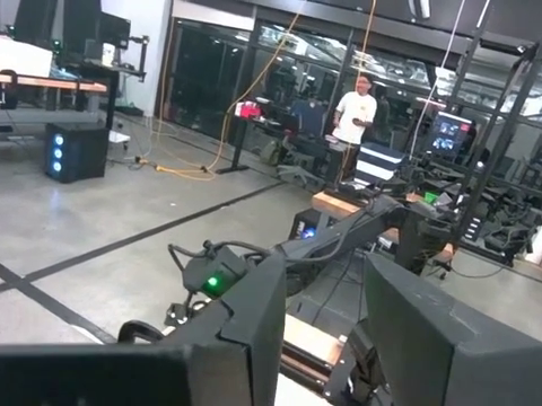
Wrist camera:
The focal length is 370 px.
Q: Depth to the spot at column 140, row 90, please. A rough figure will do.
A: 567 centimeters
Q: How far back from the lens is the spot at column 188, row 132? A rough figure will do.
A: 572 centimeters
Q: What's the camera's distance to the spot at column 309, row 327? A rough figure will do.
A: 86 centimeters
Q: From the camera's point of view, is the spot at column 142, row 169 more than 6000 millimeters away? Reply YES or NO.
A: NO
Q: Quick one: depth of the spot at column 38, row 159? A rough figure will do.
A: 367 centimeters
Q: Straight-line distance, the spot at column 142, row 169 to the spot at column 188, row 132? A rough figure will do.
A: 176 centimeters
